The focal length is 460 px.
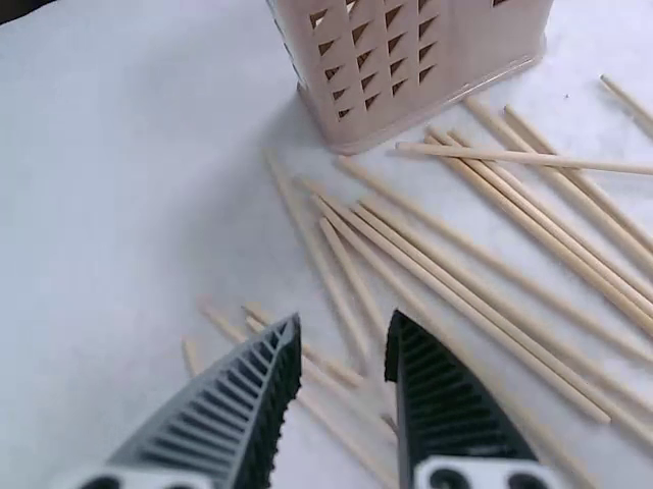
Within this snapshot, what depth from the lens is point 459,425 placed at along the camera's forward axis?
90 millimetres

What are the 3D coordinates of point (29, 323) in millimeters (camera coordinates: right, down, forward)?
(-156, 46, 253)

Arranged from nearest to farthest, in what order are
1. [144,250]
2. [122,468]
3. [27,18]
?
[122,468] → [144,250] → [27,18]

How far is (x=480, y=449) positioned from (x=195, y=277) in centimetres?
18.4

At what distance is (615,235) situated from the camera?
8.24 inches

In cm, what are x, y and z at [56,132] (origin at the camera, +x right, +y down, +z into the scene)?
(-16.0, -6.5, 28.7)

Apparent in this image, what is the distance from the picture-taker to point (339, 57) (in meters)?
0.195

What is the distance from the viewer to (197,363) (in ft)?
0.744

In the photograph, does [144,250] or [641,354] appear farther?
[144,250]

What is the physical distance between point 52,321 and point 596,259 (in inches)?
10.71

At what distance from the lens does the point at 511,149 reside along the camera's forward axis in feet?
0.755

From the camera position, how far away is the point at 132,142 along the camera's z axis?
0.274 meters

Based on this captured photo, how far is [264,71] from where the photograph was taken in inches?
10.66

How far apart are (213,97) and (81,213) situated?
102mm

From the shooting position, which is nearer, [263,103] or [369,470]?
[369,470]

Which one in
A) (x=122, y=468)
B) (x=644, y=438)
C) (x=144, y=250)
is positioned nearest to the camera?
(x=122, y=468)

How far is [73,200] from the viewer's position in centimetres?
27.2

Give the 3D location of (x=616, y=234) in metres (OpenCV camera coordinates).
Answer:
(0.135, -0.002, 0.209)

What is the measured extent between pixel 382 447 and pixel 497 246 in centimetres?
10.5

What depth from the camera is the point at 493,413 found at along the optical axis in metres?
0.093

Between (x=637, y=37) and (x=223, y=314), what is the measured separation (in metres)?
0.253

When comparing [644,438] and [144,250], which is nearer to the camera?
[644,438]

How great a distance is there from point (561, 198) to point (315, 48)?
0.133m
